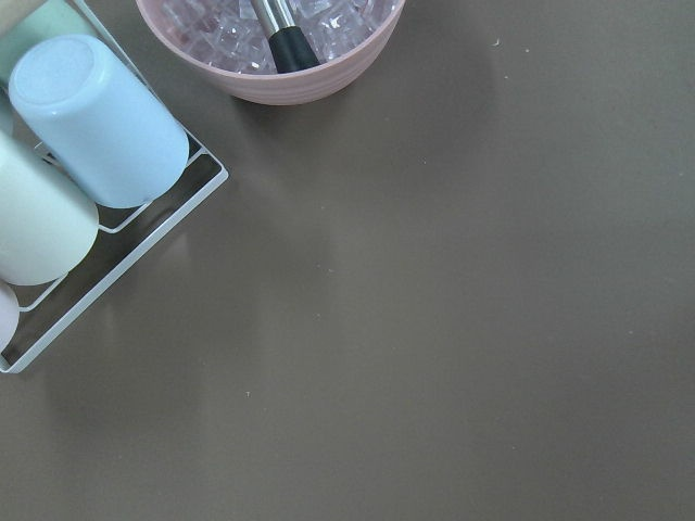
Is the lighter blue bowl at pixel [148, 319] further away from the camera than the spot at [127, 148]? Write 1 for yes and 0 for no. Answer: This photo doesn't show any lighter blue bowl.
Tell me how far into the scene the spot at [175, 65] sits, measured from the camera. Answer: Somewhere near 17 inches.
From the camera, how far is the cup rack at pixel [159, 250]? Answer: Close to 16 inches.
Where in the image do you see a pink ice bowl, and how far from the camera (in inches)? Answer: [261, 89], 13 inches
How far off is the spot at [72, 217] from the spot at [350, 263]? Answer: Just about 8 inches.
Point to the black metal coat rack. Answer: I can't spot any black metal coat rack.
